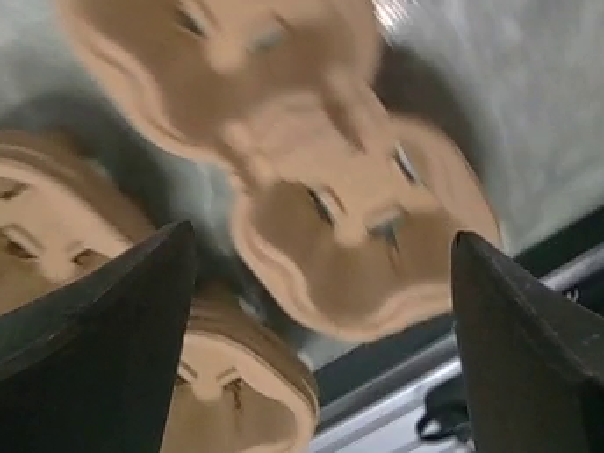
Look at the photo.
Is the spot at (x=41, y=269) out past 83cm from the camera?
No
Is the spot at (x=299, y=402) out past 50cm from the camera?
No
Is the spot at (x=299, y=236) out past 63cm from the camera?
No
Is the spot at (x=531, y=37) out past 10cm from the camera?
Yes
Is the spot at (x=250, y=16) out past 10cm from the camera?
Yes
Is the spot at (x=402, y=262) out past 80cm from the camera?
No
